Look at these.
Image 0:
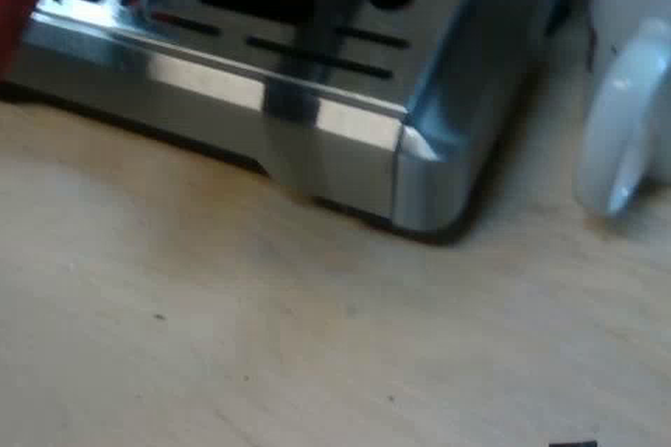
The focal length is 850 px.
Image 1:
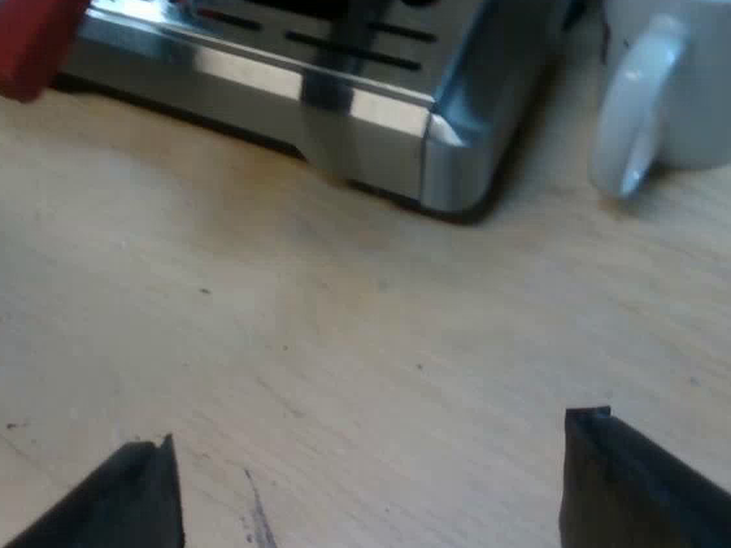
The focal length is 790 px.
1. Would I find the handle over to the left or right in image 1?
Right.
